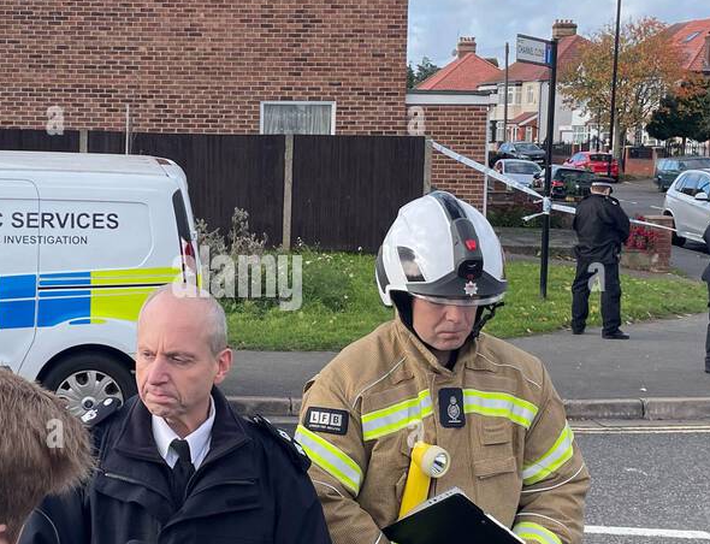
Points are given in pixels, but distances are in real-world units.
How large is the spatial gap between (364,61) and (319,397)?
57.7 ft

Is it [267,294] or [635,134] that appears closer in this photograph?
[267,294]

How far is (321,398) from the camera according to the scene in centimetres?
313

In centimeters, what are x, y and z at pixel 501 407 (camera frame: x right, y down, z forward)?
(40, 37, 321)

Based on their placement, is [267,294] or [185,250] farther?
[267,294]

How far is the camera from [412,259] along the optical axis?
322 cm

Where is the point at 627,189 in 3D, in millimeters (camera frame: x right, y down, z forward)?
(10880, -3272, 48354)

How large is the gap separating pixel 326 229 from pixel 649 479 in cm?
1148

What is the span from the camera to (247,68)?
20070 millimetres

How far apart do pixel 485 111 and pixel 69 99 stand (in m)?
7.43

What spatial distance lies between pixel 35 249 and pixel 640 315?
30.3 ft

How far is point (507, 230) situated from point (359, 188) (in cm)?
597

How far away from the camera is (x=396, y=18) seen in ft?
66.3

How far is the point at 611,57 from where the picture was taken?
52993mm

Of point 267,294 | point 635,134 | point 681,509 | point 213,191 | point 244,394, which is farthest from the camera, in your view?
point 635,134

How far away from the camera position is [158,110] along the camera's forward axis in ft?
65.2

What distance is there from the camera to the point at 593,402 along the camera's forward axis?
10.3m

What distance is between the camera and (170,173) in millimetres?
8753

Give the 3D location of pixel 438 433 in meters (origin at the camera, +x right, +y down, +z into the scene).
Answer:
(0.22, 0.44, 3.14)

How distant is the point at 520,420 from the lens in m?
3.24

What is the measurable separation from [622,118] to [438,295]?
52.7 meters

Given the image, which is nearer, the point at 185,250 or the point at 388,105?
the point at 185,250

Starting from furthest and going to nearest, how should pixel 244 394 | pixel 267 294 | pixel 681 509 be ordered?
1. pixel 267 294
2. pixel 244 394
3. pixel 681 509
